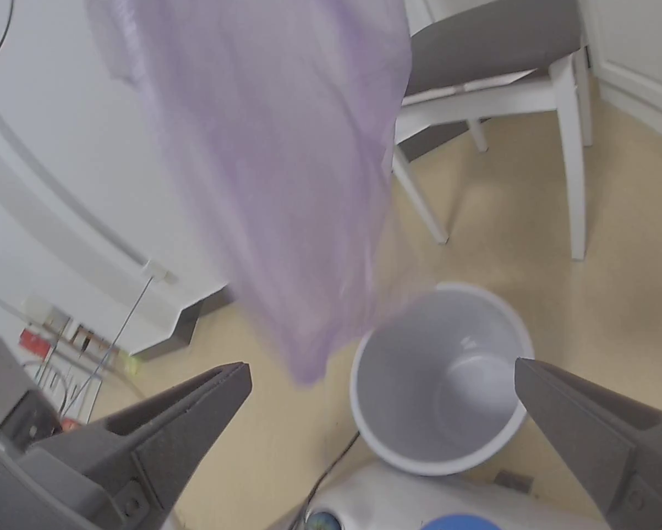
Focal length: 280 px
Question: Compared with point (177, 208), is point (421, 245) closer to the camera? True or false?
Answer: true

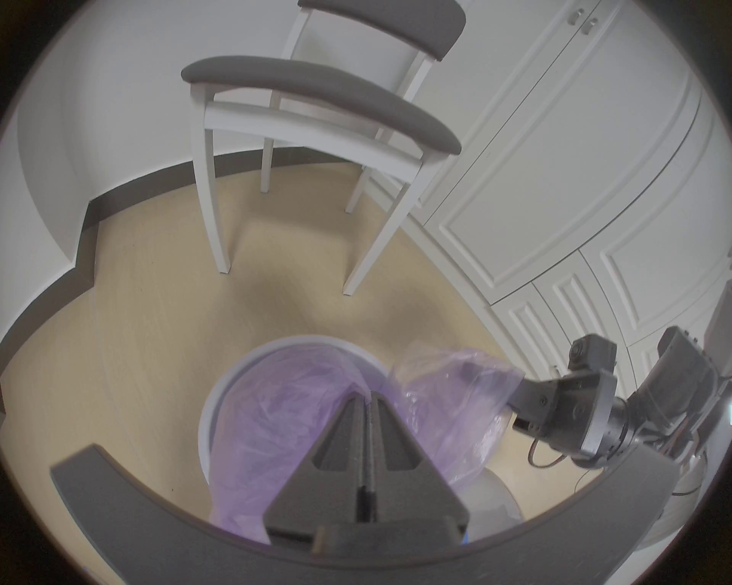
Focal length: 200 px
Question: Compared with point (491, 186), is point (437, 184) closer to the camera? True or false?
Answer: false

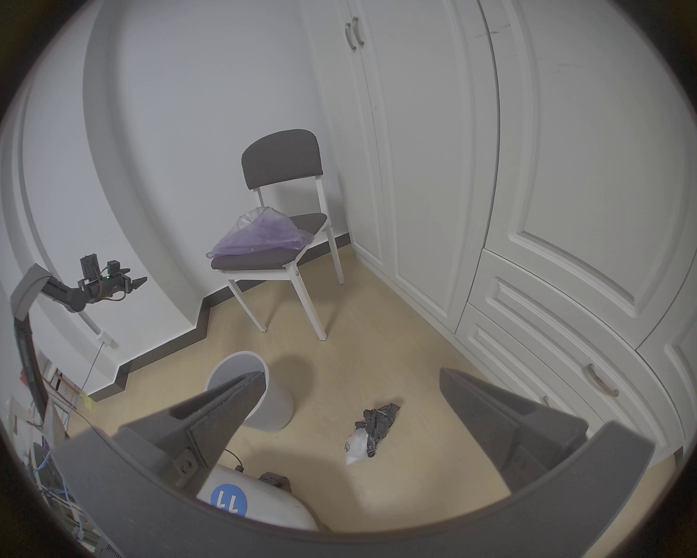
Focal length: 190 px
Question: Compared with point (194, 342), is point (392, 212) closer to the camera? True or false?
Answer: true

